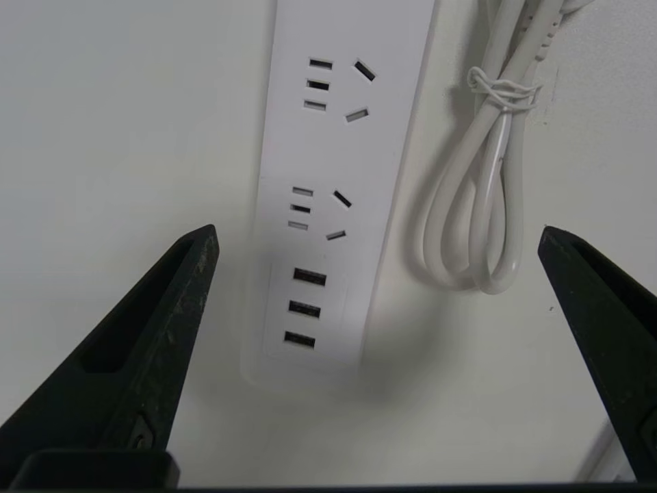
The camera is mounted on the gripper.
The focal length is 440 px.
how far away is the strip at 328,205 from pixel 51,413
10.6 centimeters
which is deeper pixel 51,413 or pixel 295,231
pixel 295,231
What's the distance between pixel 285,274 and pixel 282,35?
8.4 centimeters
